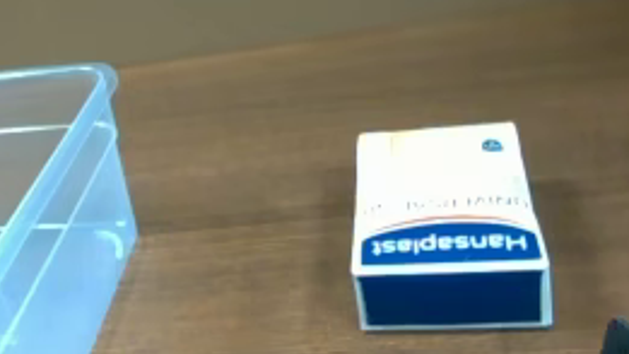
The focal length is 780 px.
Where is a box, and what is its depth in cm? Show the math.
Position in the image: (451, 258)
Endpoints: (354, 229), (539, 224)
Size in pixels = sqrt((539 - 354)^2 + (229 - 224)^2) = 185 px
Physical size ≈ 7.8 cm
Depth = focal length * physical size / size in pixels = 780 * 7.8 / 185 = 32.9 cm
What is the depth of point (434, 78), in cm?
53.1
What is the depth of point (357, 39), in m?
0.609
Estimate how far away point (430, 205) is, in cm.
34.9
